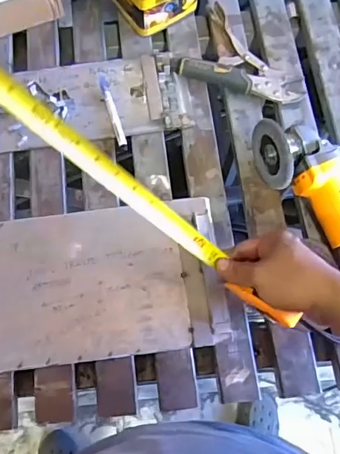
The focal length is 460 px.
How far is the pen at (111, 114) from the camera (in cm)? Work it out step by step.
Opposite edges: (100, 74), (124, 147)
True size across the view ≈ 11.6 cm
Size in the image = √((124 - 100)² + (147 - 74)²) = 77 px
Distance = focal length × true size / size in the image = 460 × 11.6 / 77 = 69.3 cm
